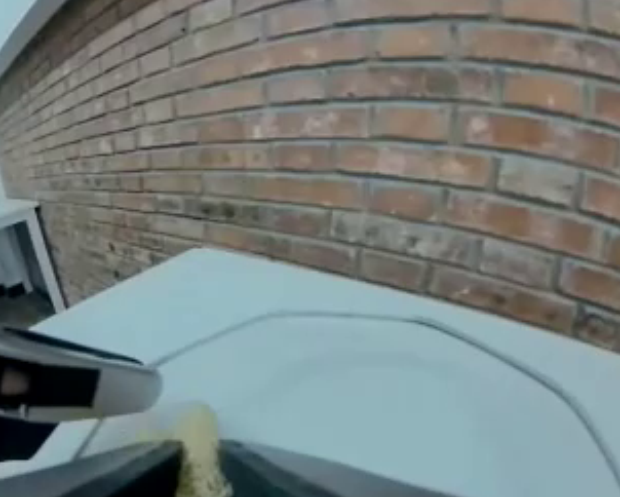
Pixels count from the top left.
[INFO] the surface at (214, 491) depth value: 8.5 cm.
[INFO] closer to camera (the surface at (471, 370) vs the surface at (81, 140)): The surface at (471, 370).
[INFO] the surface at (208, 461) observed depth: 9.3 cm.
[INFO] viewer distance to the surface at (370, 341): 33.2 cm.
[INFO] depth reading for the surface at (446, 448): 21.7 cm.
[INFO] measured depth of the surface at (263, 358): 29.5 cm.
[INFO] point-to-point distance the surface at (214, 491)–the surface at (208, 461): 1.2 cm.
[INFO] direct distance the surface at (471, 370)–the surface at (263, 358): 20.8 cm.
